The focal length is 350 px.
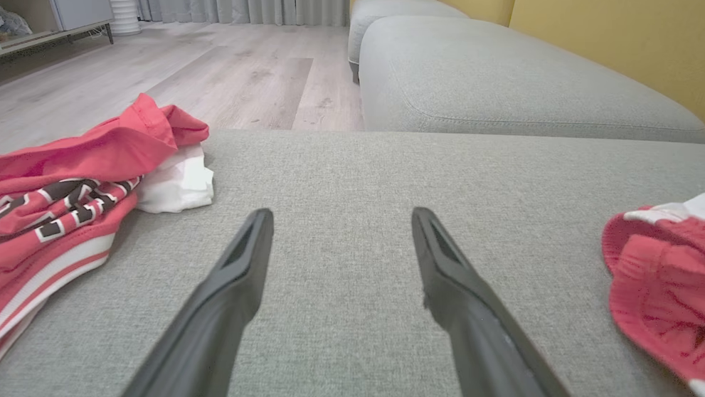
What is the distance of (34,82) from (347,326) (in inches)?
90.00

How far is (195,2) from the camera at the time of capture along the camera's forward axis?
10.652 feet

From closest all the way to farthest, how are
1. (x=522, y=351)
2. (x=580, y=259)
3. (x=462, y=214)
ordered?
(x=522, y=351)
(x=580, y=259)
(x=462, y=214)

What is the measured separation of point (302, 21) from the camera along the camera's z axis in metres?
3.39

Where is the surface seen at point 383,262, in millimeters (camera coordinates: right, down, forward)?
(18, 39, 211)

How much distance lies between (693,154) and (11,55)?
3.07 metres

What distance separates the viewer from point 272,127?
1.30 metres

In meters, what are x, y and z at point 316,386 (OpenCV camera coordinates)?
(-0.016, 0.083, 0.152)

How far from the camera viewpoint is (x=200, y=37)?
269.9 cm

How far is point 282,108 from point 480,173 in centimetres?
128.5

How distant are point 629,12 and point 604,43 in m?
0.09

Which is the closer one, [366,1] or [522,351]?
[522,351]

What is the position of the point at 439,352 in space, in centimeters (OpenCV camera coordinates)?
(4.1, 7.3, 16.6)

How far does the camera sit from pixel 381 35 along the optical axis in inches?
44.25

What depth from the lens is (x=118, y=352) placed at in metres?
0.16

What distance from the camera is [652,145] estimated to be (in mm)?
394

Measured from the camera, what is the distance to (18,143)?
1.11 m

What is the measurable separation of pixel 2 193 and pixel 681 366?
37.0 centimetres

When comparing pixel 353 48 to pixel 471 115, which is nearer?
pixel 471 115

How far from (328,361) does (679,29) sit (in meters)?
0.97

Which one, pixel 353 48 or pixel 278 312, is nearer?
pixel 278 312

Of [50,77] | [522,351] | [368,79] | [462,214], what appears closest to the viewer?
[522,351]

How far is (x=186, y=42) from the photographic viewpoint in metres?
2.54
